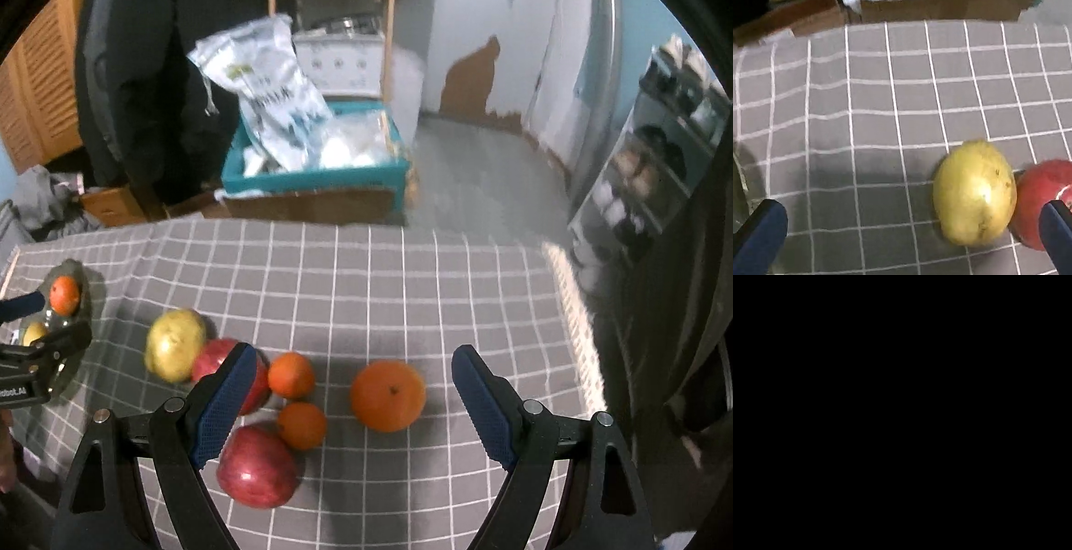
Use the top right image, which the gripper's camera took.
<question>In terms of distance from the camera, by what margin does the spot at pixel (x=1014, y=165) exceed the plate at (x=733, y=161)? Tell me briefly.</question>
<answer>Roughly 5.0 centimetres farther from the camera.</answer>
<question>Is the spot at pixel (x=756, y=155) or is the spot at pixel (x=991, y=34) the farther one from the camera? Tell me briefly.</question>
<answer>That's the spot at pixel (x=991, y=34).</answer>
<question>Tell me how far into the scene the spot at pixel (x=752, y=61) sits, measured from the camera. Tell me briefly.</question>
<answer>Its depth is about 28.9 centimetres.</answer>
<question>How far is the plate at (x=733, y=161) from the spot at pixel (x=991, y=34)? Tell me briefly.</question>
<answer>About 27.3 centimetres apart.</answer>
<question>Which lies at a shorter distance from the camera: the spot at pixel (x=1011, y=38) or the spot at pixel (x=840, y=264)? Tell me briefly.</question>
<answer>The spot at pixel (x=840, y=264).</answer>
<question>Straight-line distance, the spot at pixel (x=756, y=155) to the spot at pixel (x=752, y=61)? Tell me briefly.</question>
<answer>I get 10.3 centimetres.</answer>
